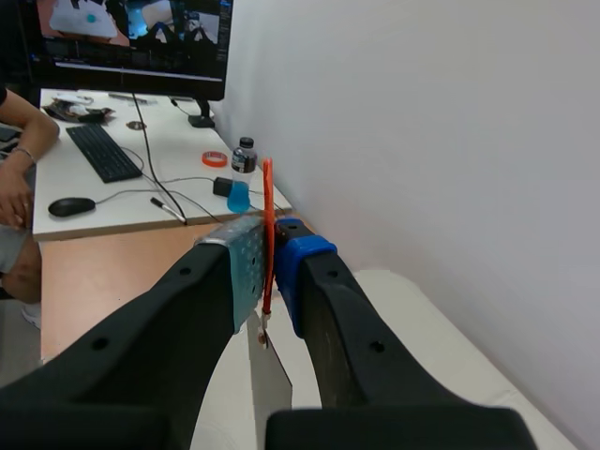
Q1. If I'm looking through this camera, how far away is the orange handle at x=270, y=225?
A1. Approx. 12 cm.

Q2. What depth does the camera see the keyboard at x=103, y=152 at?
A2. Approx. 116 cm.

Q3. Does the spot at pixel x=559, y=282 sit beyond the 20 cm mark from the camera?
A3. Yes.

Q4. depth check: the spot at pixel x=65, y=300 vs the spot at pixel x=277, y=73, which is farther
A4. The spot at pixel x=277, y=73.

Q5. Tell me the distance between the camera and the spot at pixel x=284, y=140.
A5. Approx. 120 cm.

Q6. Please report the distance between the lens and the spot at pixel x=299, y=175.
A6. Approx. 114 cm.

